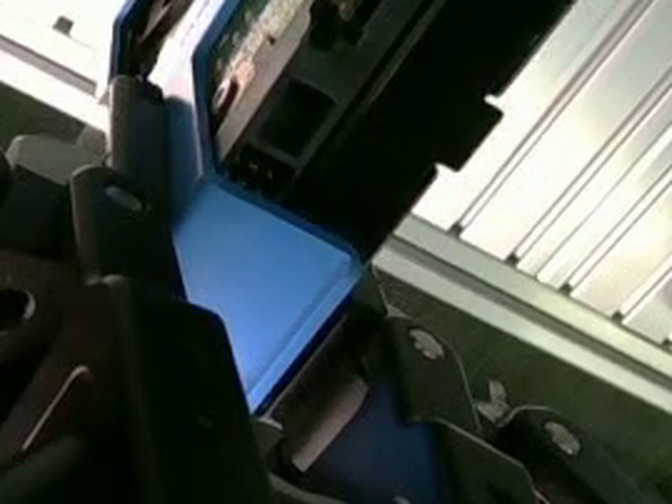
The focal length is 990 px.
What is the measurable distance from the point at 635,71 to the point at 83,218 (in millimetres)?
463

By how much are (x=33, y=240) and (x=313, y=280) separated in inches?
1.59

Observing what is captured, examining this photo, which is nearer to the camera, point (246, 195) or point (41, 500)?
point (41, 500)

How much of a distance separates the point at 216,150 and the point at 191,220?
0.013 metres

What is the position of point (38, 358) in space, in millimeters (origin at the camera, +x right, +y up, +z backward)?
(-34, -12, -108)

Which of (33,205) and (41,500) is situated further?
(33,205)

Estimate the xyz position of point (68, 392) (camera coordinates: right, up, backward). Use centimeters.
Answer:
(-2.6, -1.4, -9.3)

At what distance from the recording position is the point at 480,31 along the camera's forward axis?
0.413 ft

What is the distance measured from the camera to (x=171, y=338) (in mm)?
92

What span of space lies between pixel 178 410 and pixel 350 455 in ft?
0.138

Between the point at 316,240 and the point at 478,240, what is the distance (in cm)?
44.1

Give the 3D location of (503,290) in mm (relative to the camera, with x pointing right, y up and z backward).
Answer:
(92, -22, -587)

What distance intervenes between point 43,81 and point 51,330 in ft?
1.280

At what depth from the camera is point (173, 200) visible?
13.3 cm

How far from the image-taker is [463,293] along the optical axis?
1.905ft

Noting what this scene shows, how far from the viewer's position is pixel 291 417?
13.6 centimetres

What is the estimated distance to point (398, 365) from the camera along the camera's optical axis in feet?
0.412

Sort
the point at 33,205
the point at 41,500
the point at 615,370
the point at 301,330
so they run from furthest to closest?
the point at 615,370
the point at 301,330
the point at 33,205
the point at 41,500

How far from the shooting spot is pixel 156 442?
0.261ft

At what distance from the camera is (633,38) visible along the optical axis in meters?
0.519

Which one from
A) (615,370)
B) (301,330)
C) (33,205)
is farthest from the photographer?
(615,370)

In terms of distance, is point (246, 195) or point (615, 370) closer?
point (246, 195)

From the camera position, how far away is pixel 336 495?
0.119m
